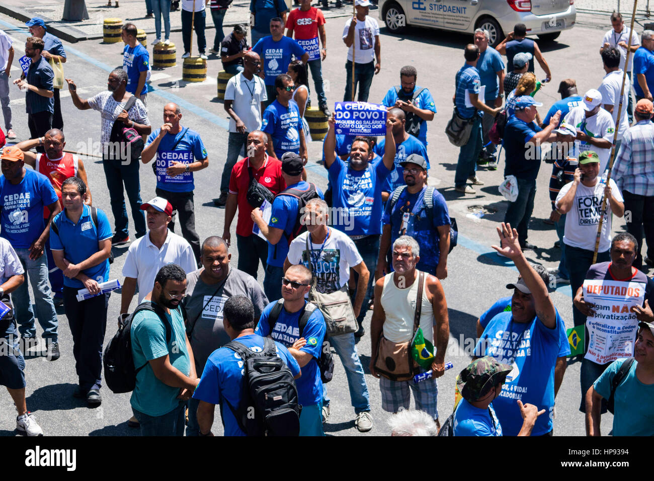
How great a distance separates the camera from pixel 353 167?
7.85m

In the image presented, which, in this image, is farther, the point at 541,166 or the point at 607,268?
the point at 541,166

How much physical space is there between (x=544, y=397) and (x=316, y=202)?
255 centimetres

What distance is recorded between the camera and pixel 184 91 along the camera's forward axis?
16062mm

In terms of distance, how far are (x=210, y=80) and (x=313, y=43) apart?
334 cm

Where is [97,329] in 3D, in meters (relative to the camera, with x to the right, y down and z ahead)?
(-2.07, 0.81, 6.97)

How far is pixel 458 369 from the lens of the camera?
745cm

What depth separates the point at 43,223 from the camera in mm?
7738

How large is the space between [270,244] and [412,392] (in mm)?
1960

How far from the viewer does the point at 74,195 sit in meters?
6.89

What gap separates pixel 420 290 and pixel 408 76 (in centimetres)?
478

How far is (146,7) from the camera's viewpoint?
70.4 ft

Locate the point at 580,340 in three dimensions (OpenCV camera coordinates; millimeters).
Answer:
(2185, 866, 6660)

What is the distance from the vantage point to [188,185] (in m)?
9.00

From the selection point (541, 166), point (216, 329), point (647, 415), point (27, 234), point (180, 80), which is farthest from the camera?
point (180, 80)

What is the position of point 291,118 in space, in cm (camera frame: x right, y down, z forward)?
(-46, -158, 1002)

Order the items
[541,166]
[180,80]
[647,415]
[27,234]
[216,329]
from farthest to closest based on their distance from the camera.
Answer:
1. [180,80]
2. [541,166]
3. [27,234]
4. [216,329]
5. [647,415]

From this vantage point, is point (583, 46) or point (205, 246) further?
point (583, 46)

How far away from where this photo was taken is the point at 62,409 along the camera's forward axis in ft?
22.4

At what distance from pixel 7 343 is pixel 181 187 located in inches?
129

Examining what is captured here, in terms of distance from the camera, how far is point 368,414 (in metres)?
6.64

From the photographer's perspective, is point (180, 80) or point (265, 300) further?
point (180, 80)

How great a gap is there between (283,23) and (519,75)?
18.8ft
